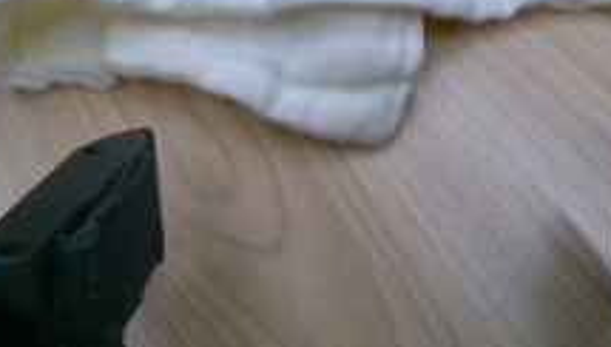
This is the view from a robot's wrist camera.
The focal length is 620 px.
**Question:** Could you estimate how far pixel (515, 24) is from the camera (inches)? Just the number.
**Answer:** 5.0

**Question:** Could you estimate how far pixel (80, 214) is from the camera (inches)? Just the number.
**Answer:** 2.7

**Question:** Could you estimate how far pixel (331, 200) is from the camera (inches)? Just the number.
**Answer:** 4.5

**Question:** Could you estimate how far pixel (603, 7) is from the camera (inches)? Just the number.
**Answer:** 5.0

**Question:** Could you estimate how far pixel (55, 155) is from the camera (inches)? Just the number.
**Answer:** 4.7

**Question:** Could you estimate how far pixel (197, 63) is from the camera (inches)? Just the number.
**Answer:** 4.6

